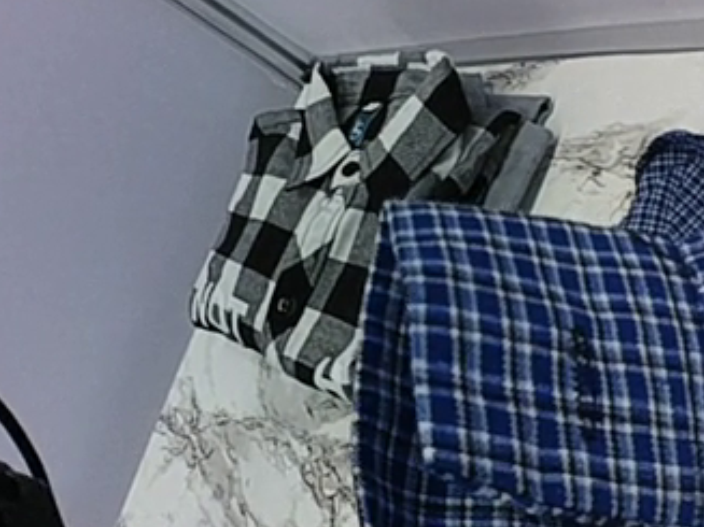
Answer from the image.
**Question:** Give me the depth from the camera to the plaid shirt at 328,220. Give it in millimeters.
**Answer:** It's about 478 millimeters away.

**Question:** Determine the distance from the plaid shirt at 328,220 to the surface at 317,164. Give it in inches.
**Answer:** approx 2.1 inches

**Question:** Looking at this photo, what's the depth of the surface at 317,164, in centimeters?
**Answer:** Roughly 51.1 centimeters from the viewpoint.

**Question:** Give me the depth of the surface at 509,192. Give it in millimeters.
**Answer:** 439 millimeters.

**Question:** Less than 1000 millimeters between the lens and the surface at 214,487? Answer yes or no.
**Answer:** yes

